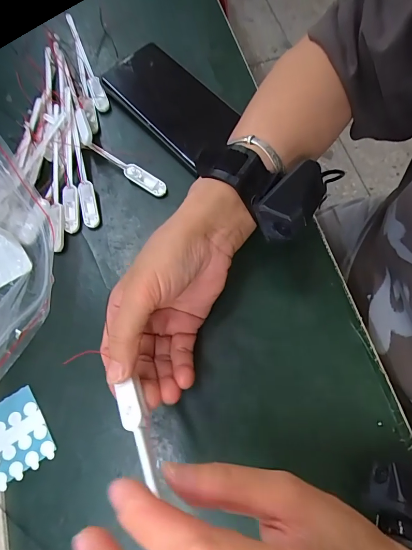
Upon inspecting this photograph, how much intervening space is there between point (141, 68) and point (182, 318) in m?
0.273

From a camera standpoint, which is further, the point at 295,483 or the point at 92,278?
the point at 92,278

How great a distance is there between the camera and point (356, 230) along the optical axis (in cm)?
44.1

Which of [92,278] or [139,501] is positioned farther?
[92,278]

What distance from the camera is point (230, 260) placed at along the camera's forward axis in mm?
255

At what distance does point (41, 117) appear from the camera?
0.348 metres

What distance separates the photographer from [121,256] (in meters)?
0.307

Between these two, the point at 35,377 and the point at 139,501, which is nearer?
the point at 139,501

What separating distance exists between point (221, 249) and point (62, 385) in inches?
6.62

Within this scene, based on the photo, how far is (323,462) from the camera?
0.248 metres

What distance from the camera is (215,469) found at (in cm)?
16.5

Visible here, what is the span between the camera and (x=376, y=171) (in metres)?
1.123

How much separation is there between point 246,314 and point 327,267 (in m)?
0.082

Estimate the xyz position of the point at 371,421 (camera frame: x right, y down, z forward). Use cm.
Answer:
(12.3, 11.0, 25.6)

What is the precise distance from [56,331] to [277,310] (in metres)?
0.186

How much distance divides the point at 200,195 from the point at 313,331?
14.2 centimetres

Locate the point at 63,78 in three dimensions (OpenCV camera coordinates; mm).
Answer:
(-150, -206, 360)

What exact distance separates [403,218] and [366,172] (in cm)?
95.0

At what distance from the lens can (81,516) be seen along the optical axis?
0.808 ft

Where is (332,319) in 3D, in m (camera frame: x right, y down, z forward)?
(0.103, 0.037, 0.281)

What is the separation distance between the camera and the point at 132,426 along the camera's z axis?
0.206 m

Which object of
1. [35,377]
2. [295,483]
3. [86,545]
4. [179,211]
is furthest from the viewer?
[35,377]

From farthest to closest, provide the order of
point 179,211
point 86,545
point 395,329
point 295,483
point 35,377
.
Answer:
point 395,329, point 35,377, point 179,211, point 295,483, point 86,545
